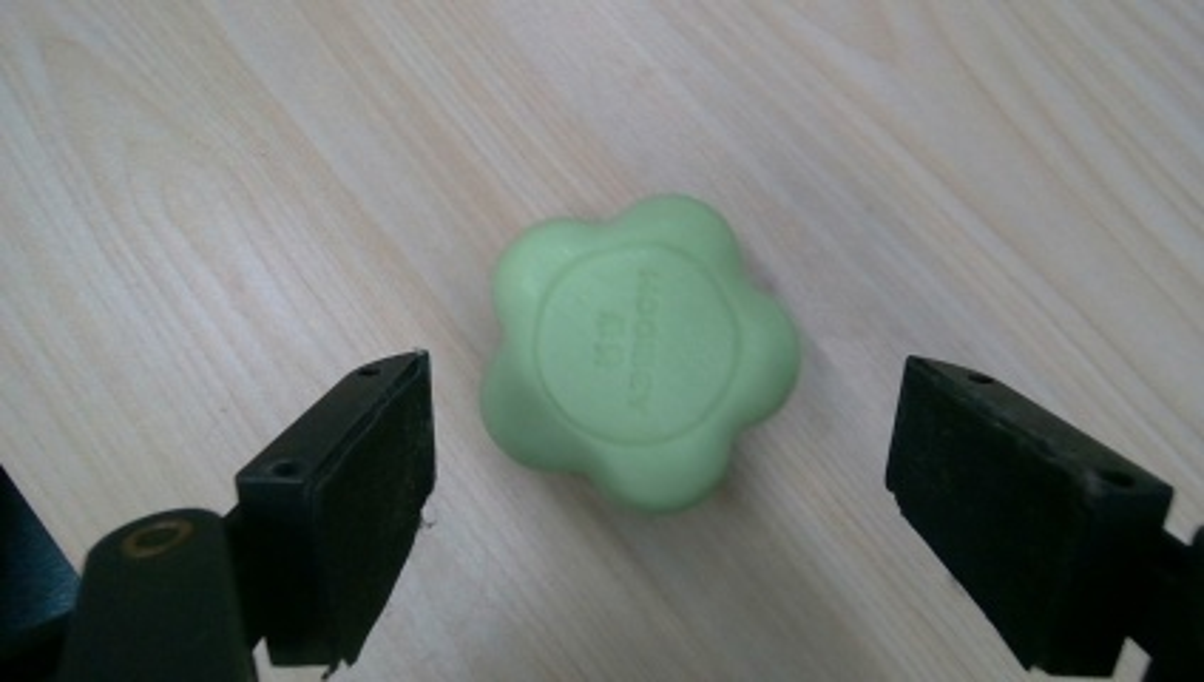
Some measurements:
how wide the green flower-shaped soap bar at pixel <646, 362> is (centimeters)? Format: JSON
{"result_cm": 6.0}
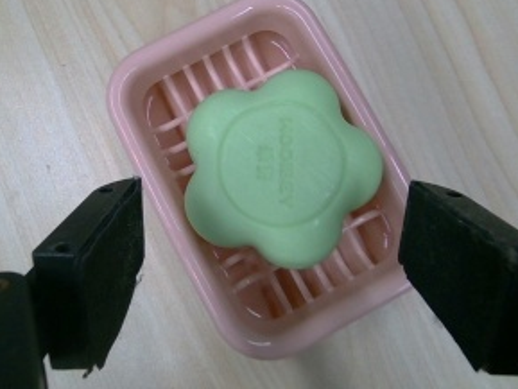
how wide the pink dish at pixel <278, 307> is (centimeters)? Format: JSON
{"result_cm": 8.4}
